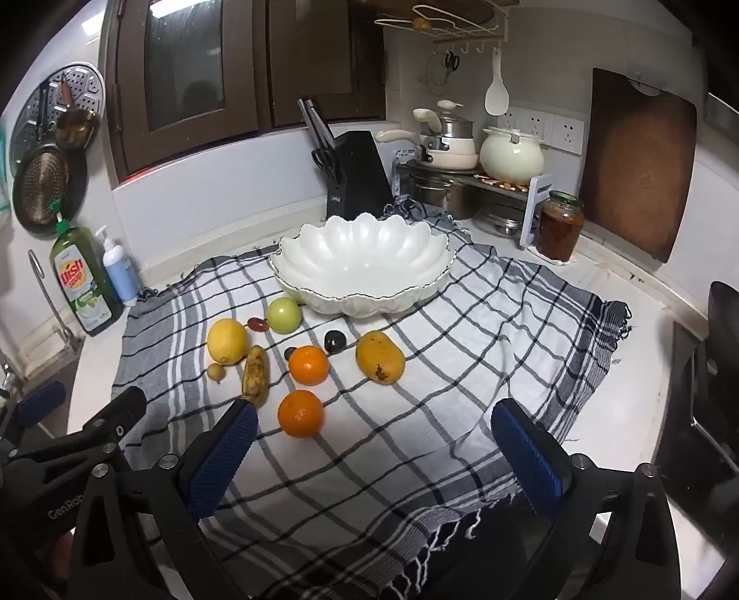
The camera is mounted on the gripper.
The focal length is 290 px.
1. Quick one: depth of pixel column 281, row 363? Use a full sentence.
The camera is separated from pixel column 281, row 363 by 33.3 cm.
2. If I'm looking through this camera, how far away is pixel column 400, row 236? Use a full sentence.
Relative to the camera, pixel column 400, row 236 sits at a depth of 52.3 cm.
3. How distant is pixel column 360, row 188 from pixel column 227, row 348? Use a full sentence.
The segment joining pixel column 227, row 348 and pixel column 360, row 188 has a length of 48.3 cm.
4. Find the real distance, not the image one, between pixel column 494, row 377 and pixel column 281, row 363. Use a full sentence.
The segment joining pixel column 494, row 377 and pixel column 281, row 363 has a length of 25.8 cm.
5. Say the depth of pixel column 178, row 335. Use a full sentence.
Seen from the camera, pixel column 178, row 335 lies at a depth of 38.4 cm.
6. Depth reading at pixel column 360, row 188? Use a full sentence.
From where the picture was taken, pixel column 360, row 188 is about 62.1 cm away.
7. what depth is pixel column 227, row 348 at
Use a full sentence.
The estimated depth of pixel column 227, row 348 from the camera is 31.2 cm.
